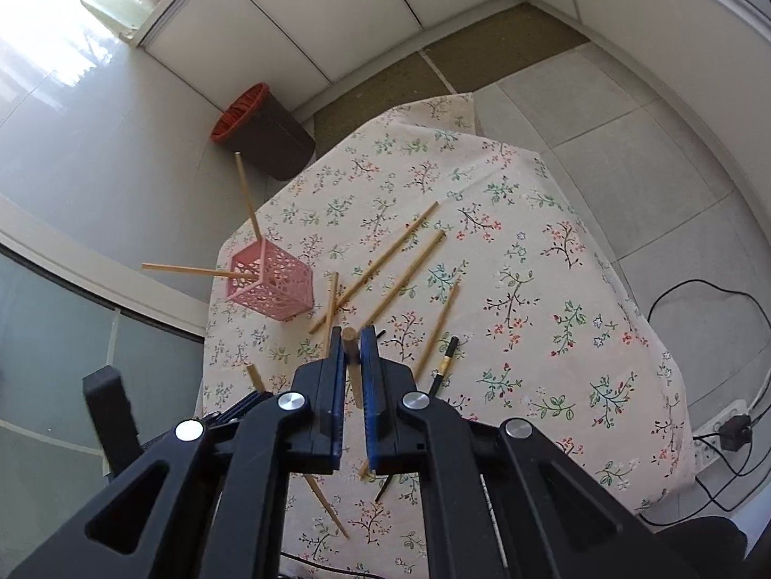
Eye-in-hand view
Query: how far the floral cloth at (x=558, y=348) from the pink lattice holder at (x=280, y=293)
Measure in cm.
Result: 33
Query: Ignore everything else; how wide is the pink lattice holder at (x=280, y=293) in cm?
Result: 13
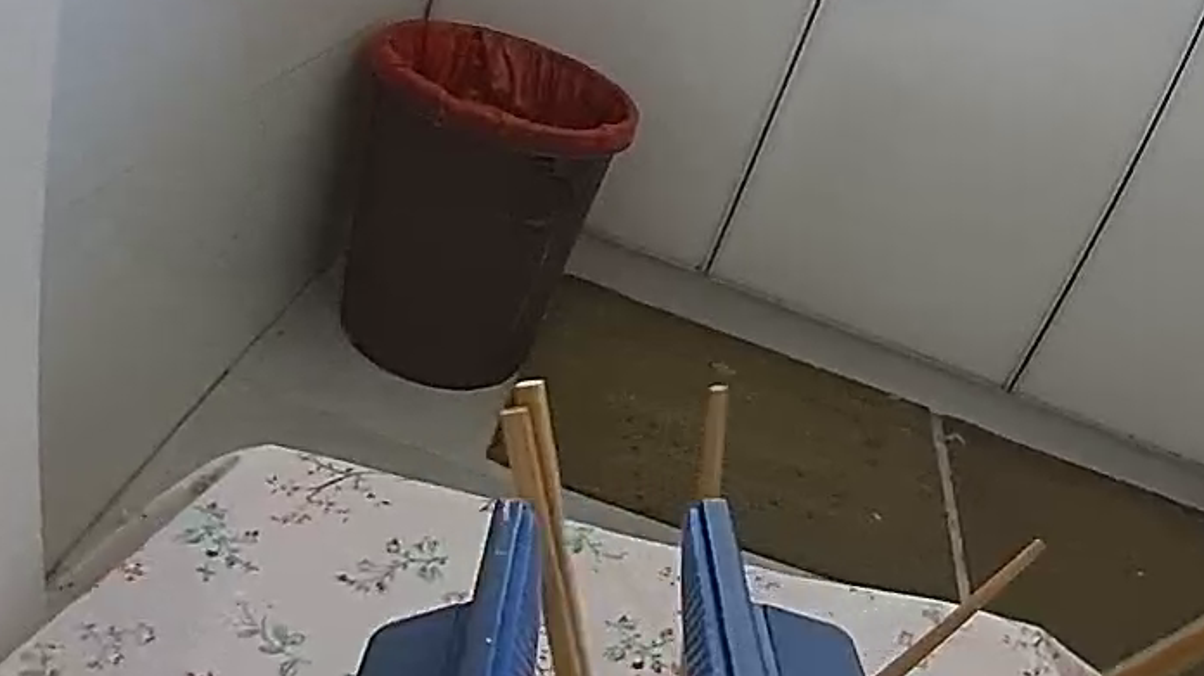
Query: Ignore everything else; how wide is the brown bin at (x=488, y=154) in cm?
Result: 21
